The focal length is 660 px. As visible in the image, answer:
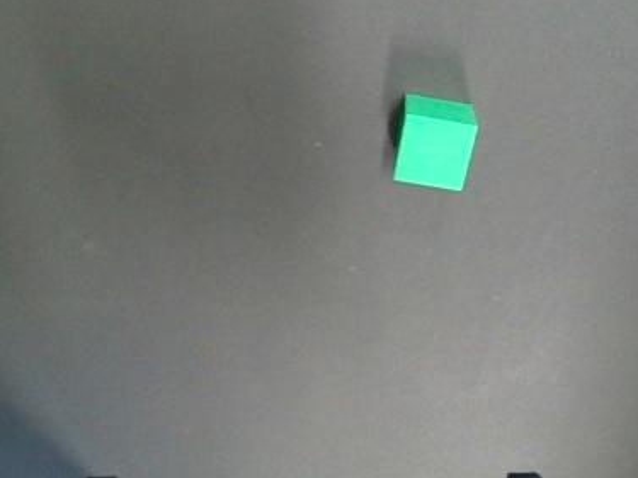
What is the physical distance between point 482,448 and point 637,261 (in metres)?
0.175

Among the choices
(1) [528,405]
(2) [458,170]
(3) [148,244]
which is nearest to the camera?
(2) [458,170]

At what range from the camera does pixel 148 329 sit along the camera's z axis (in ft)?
1.442

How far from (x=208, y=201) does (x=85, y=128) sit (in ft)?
0.253

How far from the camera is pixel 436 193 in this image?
37.2cm

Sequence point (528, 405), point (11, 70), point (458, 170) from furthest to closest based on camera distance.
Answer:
point (528, 405) → point (11, 70) → point (458, 170)

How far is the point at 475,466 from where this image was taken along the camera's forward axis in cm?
47.1

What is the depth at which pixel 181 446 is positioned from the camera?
19.24 inches

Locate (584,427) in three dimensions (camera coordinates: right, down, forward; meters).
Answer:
(0.185, 0.132, 0.442)

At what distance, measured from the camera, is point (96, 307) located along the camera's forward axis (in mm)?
435

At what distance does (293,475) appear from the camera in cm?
49.3

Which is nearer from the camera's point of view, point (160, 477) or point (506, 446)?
point (506, 446)

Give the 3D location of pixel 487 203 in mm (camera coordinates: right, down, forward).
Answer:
(96, -20, 371)

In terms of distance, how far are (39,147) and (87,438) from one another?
0.753 feet

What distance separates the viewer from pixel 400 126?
0.356m

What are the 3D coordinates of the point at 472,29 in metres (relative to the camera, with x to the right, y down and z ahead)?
(0.077, -0.104, 0.329)

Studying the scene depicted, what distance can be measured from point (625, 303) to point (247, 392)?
0.837 ft

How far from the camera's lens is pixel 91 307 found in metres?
0.436

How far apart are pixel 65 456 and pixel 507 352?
1.120 feet

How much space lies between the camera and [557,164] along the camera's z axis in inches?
14.04

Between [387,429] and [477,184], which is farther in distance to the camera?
[387,429]

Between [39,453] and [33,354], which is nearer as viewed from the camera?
[33,354]

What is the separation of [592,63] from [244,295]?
24.1 centimetres
